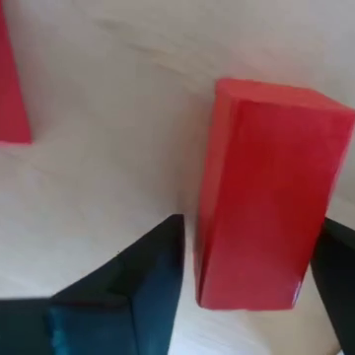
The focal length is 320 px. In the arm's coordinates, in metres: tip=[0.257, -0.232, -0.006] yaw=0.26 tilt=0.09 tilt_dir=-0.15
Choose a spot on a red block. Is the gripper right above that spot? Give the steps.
Red block: pixel (268, 187)
Spot straight below the gripper: (243, 229)
Offset right in the image ≈ 0.001 m
Offset up in the image ≈ 0.027 m
Image right, in the arm's axes = (cos(yaw), sin(yaw)) = (cos(0.26), sin(0.26)) = (0.966, 0.257)
Image up, in the arm's axes = (-sin(yaw), cos(yaw)) = (-0.257, 0.966)
Move = offset right × image right + offset up × image up = 0.001 × (0.966, 0.257) + 0.027 × (-0.257, 0.966) = (-0.006, 0.026) m
Goal = tip + move = (0.257, -0.232) + (-0.006, 0.026) = (0.251, -0.206) m
Length of the move = √((-0.006)² + 0.026²) = 0.027 m
Lined up (within 0.02 m)? 0.027 ≥ 0.02, so no
